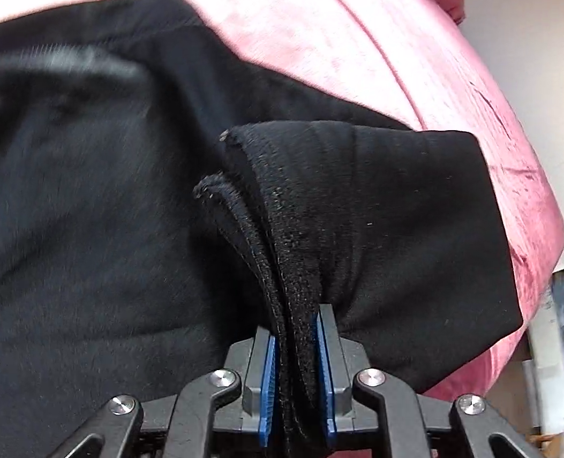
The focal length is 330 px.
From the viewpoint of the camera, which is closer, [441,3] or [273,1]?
[273,1]

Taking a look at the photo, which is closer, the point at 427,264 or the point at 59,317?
the point at 59,317

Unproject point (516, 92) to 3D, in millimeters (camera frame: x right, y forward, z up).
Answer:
(1334, 1422, 783)

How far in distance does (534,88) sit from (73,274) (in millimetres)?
2098

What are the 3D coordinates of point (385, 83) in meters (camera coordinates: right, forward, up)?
(0.107, 0.309, 0.151)

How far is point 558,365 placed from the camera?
1.19 metres

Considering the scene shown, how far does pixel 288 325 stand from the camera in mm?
112

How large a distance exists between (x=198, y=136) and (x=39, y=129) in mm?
84

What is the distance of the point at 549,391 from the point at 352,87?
6.609 feet

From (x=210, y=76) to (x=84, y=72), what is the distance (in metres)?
0.07

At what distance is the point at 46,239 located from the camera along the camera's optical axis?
11.7 cm

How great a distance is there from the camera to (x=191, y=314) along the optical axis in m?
0.14

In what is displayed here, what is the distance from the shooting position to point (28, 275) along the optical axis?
10.9 centimetres

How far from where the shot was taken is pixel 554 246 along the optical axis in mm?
664

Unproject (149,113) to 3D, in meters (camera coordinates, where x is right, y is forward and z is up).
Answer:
(-0.069, 0.154, 0.059)

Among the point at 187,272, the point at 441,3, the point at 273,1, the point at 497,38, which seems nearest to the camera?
the point at 187,272

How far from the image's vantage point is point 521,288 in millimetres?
392

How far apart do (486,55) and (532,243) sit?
1.66 metres

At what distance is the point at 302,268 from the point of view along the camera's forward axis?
12.1cm

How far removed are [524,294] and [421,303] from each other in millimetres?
375

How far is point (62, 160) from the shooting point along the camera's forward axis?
12.8 cm

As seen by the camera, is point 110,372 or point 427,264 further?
point 427,264

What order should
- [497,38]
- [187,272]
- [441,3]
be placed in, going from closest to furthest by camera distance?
[187,272]
[441,3]
[497,38]
